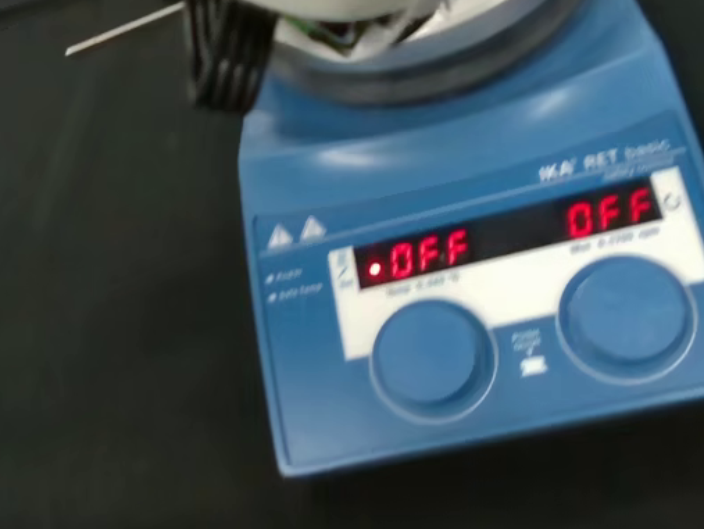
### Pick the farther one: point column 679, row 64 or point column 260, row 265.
point column 679, row 64

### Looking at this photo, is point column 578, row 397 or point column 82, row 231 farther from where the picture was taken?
point column 82, row 231

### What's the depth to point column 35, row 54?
51.3 centimeters

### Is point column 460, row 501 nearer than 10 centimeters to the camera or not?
no

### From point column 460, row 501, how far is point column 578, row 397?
5.6 centimeters

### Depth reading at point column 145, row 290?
37.7 centimeters

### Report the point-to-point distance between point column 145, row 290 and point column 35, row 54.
21.4 centimeters

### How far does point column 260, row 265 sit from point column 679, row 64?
21.1 centimeters

